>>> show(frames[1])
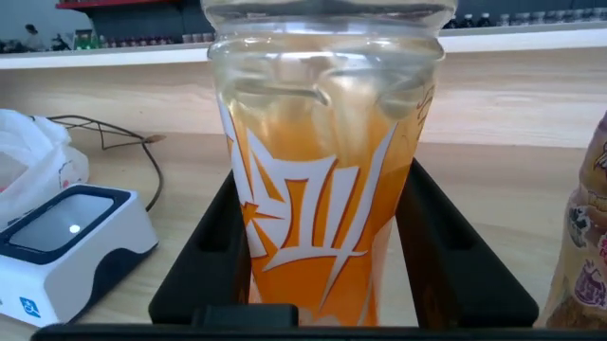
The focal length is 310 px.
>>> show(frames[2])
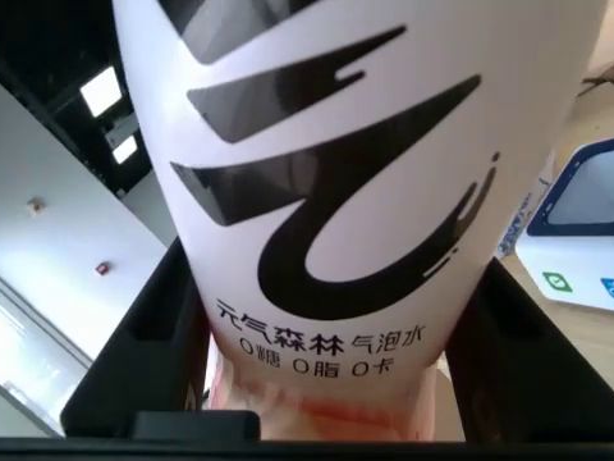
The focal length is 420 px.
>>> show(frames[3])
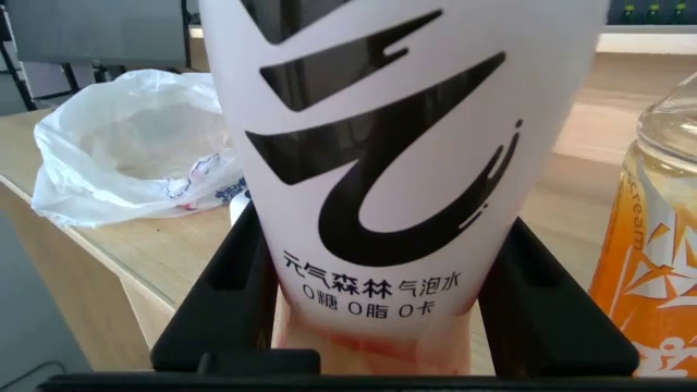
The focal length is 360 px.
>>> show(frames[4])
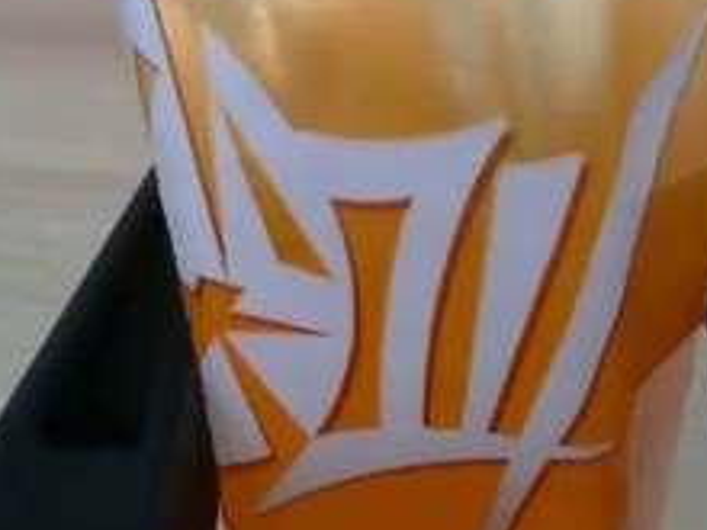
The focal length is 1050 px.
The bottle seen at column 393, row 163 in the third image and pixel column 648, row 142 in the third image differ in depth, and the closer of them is the bottle seen at column 393, row 163 in the third image.
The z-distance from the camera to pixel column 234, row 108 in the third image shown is 6.3 cm.
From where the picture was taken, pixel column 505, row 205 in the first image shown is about 35.7 cm away.
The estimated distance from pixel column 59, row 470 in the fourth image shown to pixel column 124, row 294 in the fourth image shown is 2.1 cm.
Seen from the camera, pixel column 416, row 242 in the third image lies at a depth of 6.8 cm.
